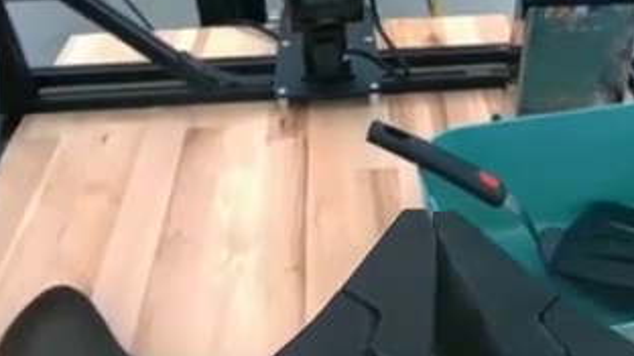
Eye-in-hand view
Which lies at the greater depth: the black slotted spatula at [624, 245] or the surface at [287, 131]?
I think the surface at [287, 131].
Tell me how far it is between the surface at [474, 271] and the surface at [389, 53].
approx 764 mm
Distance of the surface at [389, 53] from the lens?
823 mm.
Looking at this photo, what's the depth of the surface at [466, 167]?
The surface at [466, 167] sits about 501 mm away.
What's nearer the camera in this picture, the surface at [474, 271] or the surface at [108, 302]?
The surface at [474, 271] is closest.
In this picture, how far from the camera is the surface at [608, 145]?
554 mm or so.
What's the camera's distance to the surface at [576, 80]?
Maybe 635 mm.
